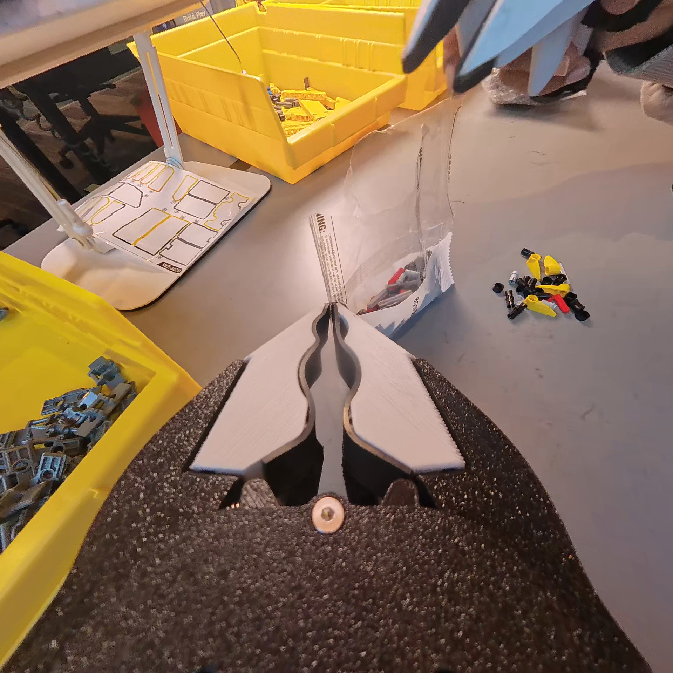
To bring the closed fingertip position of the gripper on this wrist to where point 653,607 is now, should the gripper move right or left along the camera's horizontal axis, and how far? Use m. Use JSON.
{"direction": "right", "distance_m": 0.142}

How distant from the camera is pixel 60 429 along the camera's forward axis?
0.578 feet

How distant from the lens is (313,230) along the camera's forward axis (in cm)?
29.0

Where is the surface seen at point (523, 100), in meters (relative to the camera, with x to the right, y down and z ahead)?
(0.242, -0.306, 0.367)

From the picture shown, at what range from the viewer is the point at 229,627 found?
40 mm

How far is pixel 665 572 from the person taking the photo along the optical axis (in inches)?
5.20

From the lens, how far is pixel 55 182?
1413mm

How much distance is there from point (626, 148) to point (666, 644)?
1.419ft

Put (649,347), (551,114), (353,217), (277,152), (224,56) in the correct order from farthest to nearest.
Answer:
(224,56), (551,114), (277,152), (649,347), (353,217)

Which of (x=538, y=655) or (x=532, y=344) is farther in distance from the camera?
(x=532, y=344)

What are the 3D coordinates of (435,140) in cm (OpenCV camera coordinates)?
(4.2, -8.4, 12.0)

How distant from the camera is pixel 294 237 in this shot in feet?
0.944

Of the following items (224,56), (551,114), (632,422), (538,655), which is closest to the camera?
(538,655)

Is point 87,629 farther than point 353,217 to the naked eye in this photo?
No

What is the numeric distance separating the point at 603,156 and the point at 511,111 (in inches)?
5.59

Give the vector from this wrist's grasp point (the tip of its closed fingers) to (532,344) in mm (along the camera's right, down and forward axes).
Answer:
(140, 20, 48)

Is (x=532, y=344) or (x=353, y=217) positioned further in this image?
(x=532, y=344)

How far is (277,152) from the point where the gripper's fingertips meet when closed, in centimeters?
25.2

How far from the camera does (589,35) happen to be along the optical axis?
0.538 ft

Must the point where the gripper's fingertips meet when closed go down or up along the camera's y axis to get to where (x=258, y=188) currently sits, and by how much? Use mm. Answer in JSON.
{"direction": "up", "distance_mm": 161}

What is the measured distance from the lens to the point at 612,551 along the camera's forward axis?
0.138m

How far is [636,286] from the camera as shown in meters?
0.218

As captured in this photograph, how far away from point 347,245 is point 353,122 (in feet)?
0.913

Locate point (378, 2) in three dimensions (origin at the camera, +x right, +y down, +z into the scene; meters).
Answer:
(0.073, -0.582, 0.492)

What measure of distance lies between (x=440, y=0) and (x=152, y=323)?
0.267 metres

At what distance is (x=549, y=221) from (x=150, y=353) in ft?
1.111

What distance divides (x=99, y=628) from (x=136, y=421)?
124 mm
